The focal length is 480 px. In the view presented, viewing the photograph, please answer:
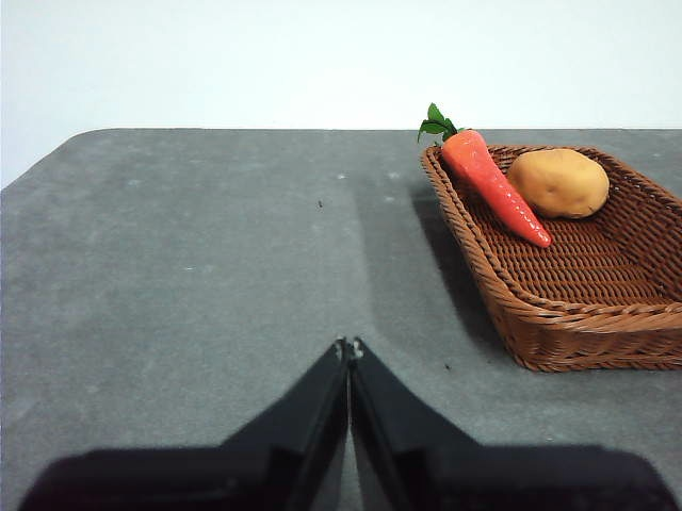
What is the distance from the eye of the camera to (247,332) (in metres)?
0.328

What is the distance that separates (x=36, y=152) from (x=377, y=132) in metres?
0.507

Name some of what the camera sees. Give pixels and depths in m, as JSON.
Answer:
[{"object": "basket", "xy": [564, 320], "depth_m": 0.252}]

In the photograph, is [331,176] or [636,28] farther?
[636,28]

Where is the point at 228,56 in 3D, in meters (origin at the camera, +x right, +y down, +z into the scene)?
(-0.167, -0.278, 0.676)

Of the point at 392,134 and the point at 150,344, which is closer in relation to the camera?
the point at 150,344

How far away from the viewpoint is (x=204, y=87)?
27.31 inches

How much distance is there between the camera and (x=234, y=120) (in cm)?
72.0

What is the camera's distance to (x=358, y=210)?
0.498 meters

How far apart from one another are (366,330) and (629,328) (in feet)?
0.516

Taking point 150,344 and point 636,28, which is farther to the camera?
point 636,28

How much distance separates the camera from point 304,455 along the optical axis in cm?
7.4

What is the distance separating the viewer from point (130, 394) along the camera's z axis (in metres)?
0.278

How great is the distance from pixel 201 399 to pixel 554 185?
0.348 metres

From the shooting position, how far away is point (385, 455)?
0.260 feet

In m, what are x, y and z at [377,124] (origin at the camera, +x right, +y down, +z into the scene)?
(0.044, -0.203, 0.742)

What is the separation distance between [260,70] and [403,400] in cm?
67.6

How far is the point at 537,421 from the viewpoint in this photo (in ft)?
0.894
